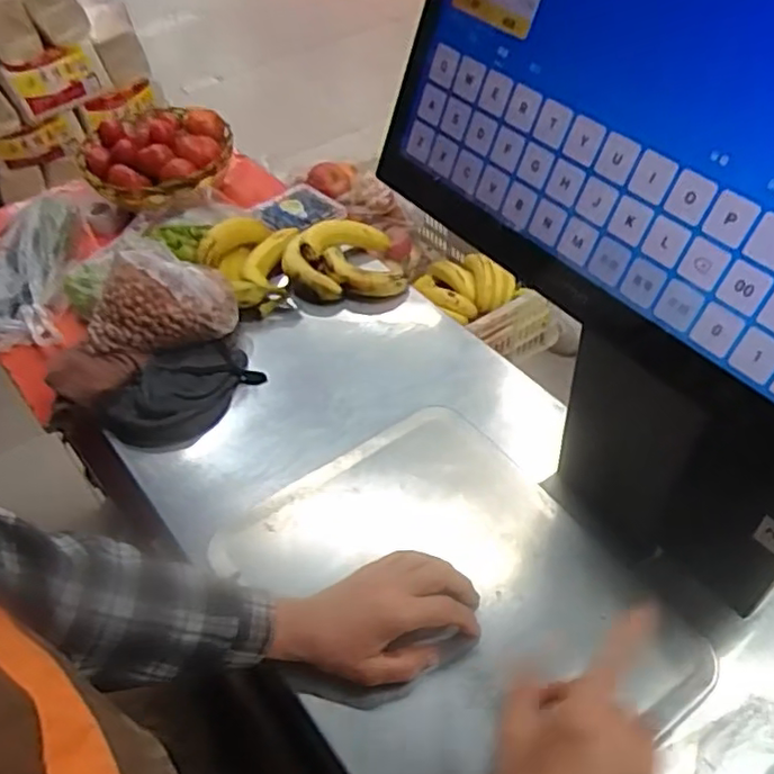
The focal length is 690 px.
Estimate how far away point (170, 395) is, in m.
0.811
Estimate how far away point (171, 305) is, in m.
0.816
